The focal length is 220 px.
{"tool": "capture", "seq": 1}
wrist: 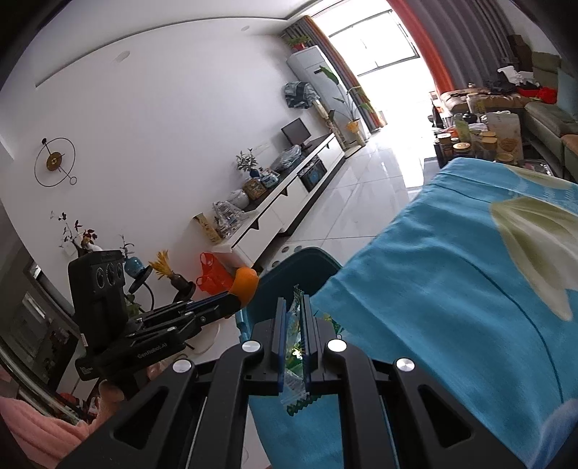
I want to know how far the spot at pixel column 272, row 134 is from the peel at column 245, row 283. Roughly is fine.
Approx. 8 feet.
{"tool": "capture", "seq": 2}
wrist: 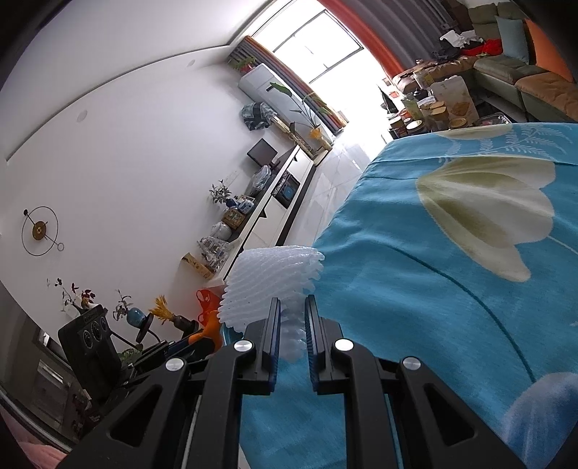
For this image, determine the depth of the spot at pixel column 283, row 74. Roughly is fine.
Approx. 8 feet.
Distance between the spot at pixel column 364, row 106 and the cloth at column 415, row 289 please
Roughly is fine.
Approx. 12 feet.
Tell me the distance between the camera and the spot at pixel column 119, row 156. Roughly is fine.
Approx. 4 feet.
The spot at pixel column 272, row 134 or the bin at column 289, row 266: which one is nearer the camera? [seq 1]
The bin at column 289, row 266.
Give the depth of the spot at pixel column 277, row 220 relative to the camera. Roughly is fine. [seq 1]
Approx. 6 feet.
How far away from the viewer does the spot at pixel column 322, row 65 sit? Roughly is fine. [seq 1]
Approx. 7 feet.
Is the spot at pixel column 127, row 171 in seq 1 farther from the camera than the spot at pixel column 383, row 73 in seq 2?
Nope.
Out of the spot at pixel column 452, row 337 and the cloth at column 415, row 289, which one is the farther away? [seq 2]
The cloth at column 415, row 289.
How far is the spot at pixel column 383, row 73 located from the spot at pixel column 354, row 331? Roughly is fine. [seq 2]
Approx. 12 feet.
